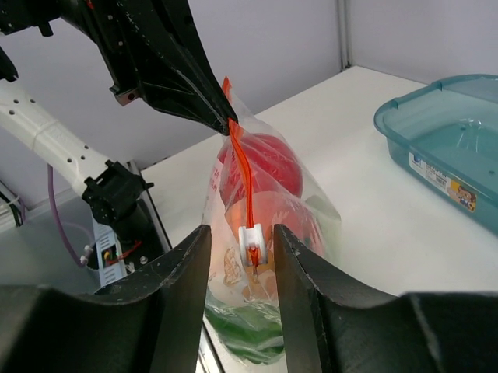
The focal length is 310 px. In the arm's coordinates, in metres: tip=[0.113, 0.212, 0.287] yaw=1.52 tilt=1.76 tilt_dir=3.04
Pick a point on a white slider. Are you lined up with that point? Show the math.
White slider: at (253, 242)
Spot straight below the gripper: (245, 240)
Gap right in the image ≈ 0.004 m
Gap up in the image ≈ -0.001 m
Image right, in the arm's axes = (cos(yaw), sin(yaw)) = (cos(1.52), sin(1.52)) = (0.051, 0.999)
Image up, in the arm's axes = (-sin(yaw), cos(yaw)) = (-0.999, 0.051)
Move = gap right · image right + gap up · image up = 0.004 · (0.051, 0.999) + (-0.001) · (-0.999, 0.051) = (0.001, 0.004) m
Target = tip + move = (0.113, 0.212) + (0.001, 0.004) = (0.114, 0.216) m
Distance to move = √(0.001² + 0.004²) = 0.004 m
Lined up (within 0.02 m)? 0.004 < 0.02, so yes
